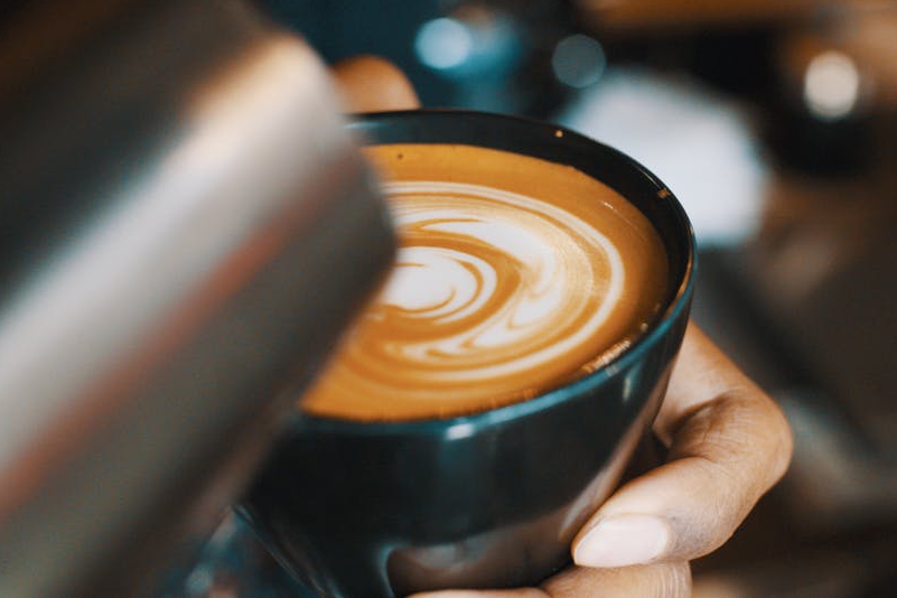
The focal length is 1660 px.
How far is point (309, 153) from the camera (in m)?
0.238
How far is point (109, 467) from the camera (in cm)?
22.6
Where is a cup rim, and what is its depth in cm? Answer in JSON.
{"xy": [591, 377], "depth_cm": 30.3}
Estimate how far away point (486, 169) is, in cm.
38.6
